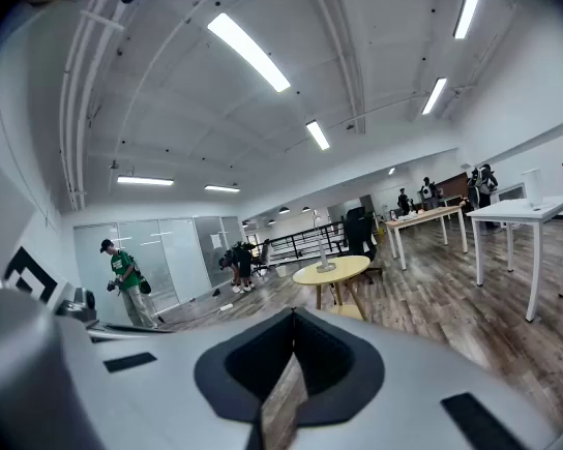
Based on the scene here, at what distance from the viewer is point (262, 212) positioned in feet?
19.325

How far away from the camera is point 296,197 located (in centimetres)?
514.2

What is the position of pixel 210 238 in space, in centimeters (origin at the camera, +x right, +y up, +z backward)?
(-237.0, -43.5, -501.1)

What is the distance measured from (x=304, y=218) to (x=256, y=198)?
2.098 m

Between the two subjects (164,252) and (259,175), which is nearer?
(164,252)

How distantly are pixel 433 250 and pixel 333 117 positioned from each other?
3.751 m

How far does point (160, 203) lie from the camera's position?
392.3 cm

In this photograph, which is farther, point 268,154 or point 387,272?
point 268,154

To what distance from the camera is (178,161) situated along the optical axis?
371.2 centimetres

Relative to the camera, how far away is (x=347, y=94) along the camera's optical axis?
267.3 centimetres

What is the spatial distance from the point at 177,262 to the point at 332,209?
607.6cm

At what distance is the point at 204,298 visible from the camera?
3788mm

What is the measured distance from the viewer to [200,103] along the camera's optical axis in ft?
7.809

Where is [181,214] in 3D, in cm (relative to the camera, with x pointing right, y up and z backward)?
(-304.9, 33.4, -438.9)

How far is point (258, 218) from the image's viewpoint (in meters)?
6.308

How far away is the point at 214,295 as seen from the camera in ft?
12.423

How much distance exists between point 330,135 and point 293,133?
1072 millimetres

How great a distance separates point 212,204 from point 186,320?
3.948m

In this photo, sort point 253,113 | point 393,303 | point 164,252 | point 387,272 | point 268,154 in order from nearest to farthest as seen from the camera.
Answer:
point 393,303, point 387,272, point 253,113, point 164,252, point 268,154

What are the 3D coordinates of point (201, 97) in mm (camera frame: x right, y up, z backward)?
(-1476, 2303, -2254)

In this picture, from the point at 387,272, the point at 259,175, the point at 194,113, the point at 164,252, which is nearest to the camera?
the point at 387,272

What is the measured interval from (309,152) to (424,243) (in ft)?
13.377
